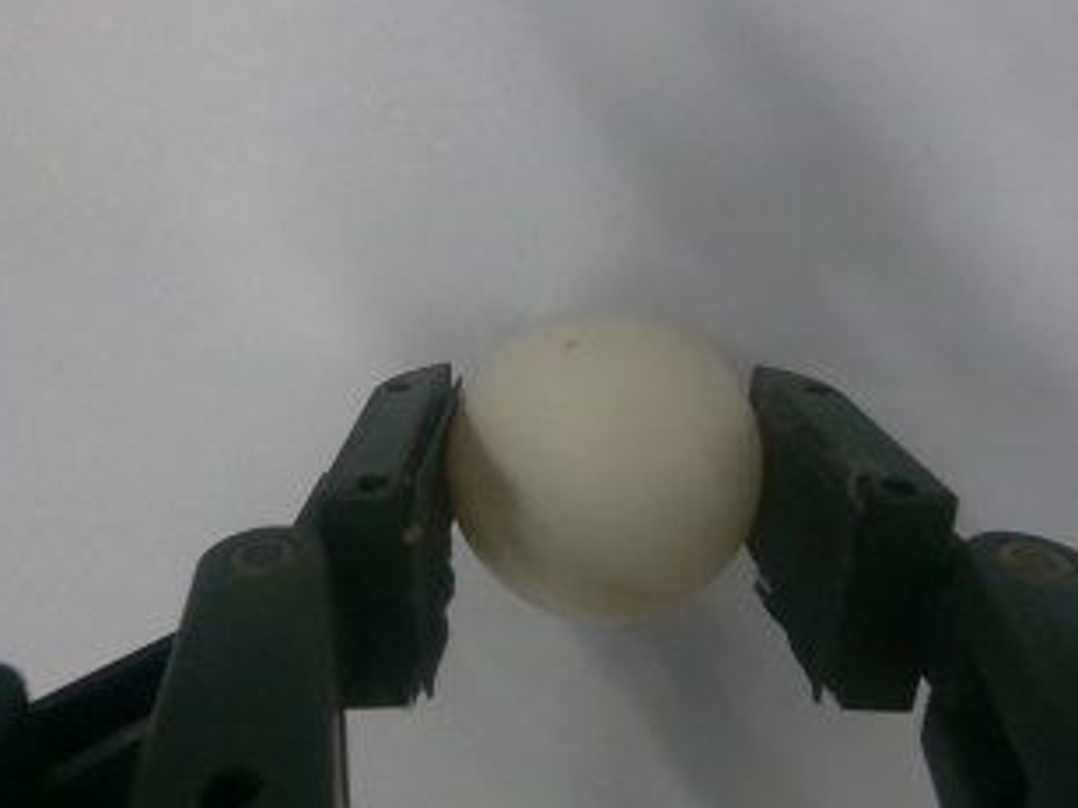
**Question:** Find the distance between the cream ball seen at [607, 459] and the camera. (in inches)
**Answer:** 2.9 in

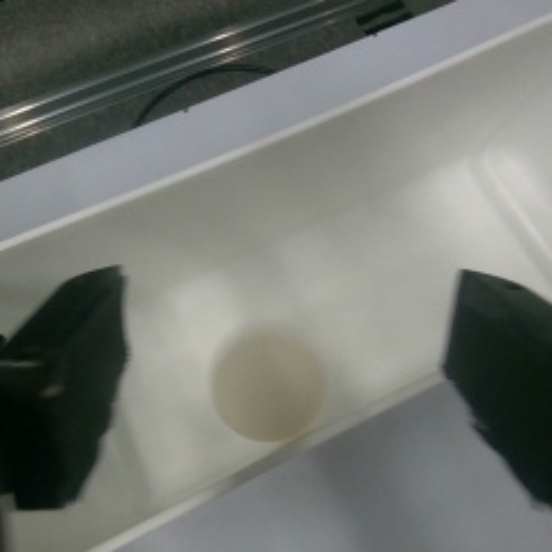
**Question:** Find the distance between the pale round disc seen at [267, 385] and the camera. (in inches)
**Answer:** 9.2 in

